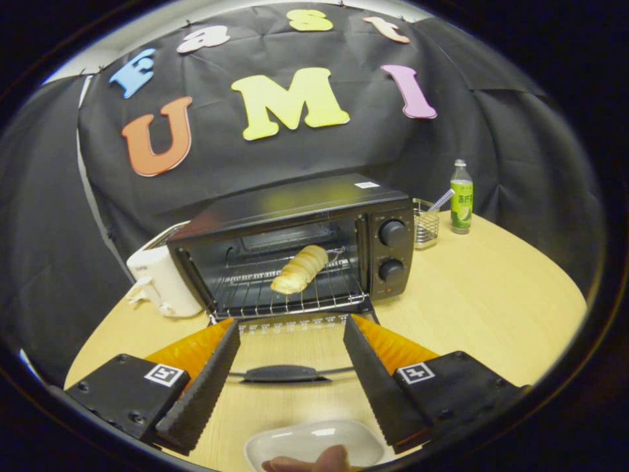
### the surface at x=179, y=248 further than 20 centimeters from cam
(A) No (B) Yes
(B) Yes

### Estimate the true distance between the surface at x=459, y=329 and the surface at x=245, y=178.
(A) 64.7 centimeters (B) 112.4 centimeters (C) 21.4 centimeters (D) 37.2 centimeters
(A) 64.7 centimeters

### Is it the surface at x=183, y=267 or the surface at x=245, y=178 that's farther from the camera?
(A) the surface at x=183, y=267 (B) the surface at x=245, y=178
(B) the surface at x=245, y=178

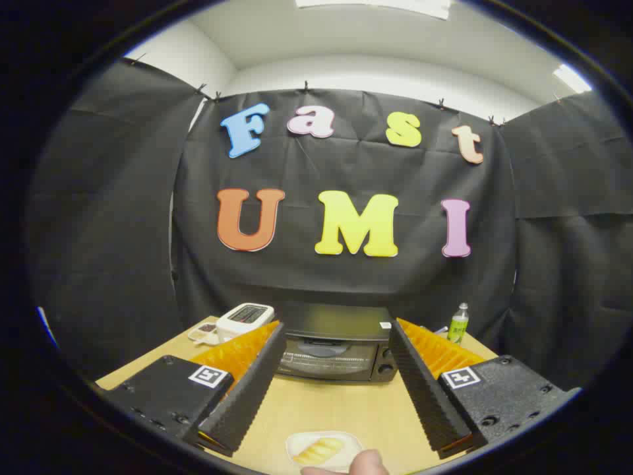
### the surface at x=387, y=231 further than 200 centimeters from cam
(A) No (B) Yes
(A) No

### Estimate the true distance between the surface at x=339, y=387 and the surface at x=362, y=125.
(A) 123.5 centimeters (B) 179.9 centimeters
(A) 123.5 centimeters

